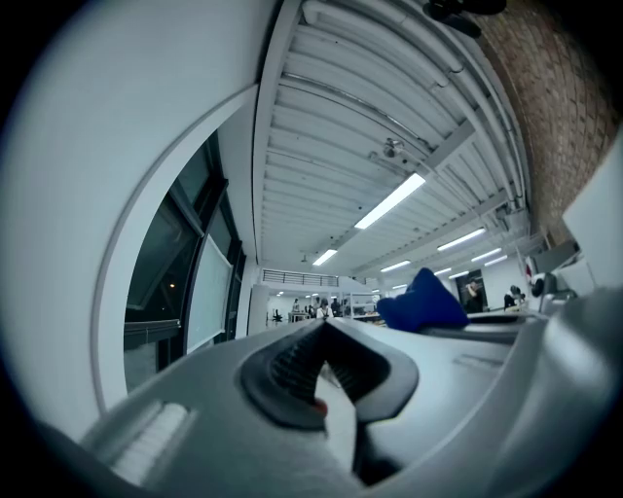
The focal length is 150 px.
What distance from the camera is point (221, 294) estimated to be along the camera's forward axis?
207.8 cm

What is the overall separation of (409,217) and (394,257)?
177.1 centimetres

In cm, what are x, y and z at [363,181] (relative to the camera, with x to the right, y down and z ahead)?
(59.5, -84.6, 175.6)

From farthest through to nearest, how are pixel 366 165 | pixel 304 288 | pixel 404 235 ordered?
pixel 304 288, pixel 404 235, pixel 366 165

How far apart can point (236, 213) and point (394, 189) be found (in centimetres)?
213.2

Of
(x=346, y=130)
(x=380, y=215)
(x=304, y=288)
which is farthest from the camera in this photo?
(x=304, y=288)

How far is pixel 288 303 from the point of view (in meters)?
6.129

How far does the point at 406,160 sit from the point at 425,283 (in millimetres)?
1891

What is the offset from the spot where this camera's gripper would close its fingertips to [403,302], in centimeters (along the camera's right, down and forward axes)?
(6.7, -0.5, 0.2)

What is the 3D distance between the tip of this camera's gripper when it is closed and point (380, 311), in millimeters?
51

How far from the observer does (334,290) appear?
17.963 feet

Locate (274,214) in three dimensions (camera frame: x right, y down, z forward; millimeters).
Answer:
(-738, -558, 2446)

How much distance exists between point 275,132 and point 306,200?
1.067 m

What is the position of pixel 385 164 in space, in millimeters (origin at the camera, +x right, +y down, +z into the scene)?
(801, -962, 1495)

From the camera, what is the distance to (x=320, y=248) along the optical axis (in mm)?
3810

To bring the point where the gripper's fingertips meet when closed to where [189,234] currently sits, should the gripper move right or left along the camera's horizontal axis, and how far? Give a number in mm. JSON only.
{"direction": "left", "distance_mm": 1048}

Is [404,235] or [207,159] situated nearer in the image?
[207,159]

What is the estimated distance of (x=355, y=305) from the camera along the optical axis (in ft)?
16.135

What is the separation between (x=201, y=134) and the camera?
0.409m

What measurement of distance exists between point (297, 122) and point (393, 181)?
4.499 feet

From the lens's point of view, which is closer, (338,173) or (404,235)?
(338,173)

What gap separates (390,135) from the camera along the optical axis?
1167 millimetres

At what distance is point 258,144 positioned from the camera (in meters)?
1.152

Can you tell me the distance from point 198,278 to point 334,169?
1968 mm

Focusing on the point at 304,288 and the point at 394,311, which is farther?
the point at 304,288

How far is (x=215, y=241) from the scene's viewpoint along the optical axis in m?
1.824

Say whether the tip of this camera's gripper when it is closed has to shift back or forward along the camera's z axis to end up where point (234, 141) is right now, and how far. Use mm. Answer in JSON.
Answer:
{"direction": "forward", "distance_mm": 886}
